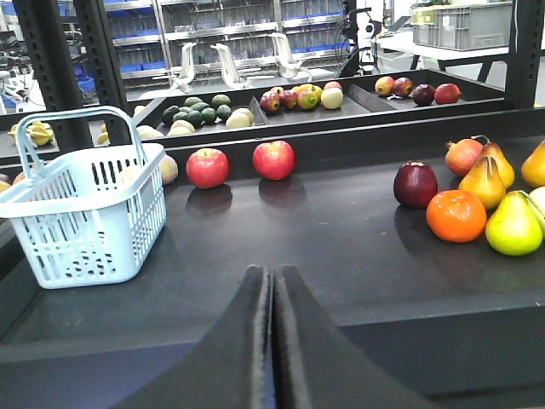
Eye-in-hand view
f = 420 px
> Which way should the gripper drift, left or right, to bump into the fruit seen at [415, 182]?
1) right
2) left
1) right
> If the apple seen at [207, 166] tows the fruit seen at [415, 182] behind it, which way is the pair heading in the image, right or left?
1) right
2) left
2) left
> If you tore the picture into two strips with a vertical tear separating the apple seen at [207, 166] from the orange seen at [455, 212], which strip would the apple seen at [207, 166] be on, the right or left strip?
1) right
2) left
2) left
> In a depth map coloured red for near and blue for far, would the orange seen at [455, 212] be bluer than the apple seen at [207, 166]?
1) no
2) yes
1) no
